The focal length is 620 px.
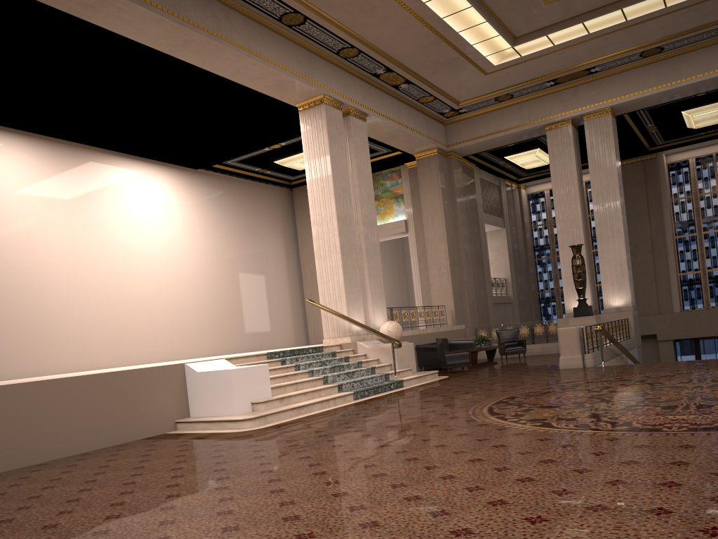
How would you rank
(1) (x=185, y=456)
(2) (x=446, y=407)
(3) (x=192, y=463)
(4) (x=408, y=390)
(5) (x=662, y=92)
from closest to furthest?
(3) (x=192, y=463)
(1) (x=185, y=456)
(2) (x=446, y=407)
(4) (x=408, y=390)
(5) (x=662, y=92)

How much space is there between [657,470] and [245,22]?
1065cm

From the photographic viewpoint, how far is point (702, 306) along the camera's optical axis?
72.1 ft

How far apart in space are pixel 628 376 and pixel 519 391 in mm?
1860

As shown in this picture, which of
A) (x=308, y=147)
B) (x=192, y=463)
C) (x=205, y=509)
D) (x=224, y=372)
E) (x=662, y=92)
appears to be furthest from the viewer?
(x=662, y=92)

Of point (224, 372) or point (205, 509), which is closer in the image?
point (205, 509)

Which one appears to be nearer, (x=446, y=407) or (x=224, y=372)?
(x=446, y=407)

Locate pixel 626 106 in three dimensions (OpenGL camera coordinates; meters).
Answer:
(7.06, 4.27, -16.99)

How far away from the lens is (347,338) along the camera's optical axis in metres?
13.4

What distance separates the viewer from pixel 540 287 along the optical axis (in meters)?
25.1

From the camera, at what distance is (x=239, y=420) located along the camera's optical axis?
324 inches

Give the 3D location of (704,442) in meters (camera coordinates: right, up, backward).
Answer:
(2.58, -1.29, -4.53)

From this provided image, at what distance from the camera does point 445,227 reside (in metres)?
18.6

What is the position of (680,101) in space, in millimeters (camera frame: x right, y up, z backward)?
(8805, 4551, -17658)

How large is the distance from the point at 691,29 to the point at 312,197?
9.63 m

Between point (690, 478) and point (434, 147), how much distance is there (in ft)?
52.2

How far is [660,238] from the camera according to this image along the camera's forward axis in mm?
22267

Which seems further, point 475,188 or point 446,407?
point 475,188

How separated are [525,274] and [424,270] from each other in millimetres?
6513

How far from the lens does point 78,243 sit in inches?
577

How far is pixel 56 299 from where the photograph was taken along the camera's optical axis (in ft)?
45.6

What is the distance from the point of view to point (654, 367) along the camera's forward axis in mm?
10525

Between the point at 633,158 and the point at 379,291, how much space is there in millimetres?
13108
